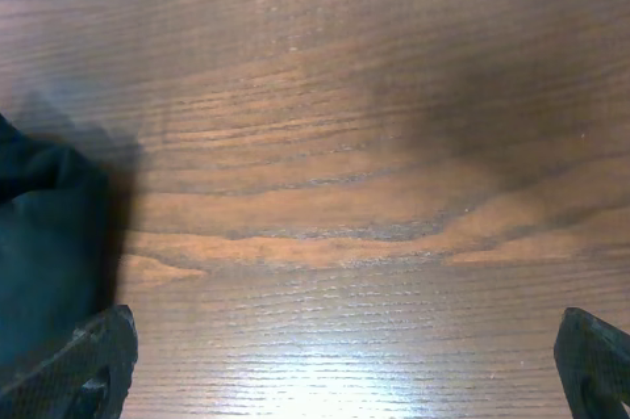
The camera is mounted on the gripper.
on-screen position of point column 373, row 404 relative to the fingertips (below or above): below
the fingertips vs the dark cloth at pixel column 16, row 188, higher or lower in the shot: lower
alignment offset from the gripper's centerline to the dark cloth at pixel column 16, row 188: left: 19.6 cm and down: 3.4 cm
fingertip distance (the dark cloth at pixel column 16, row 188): 25.1 cm
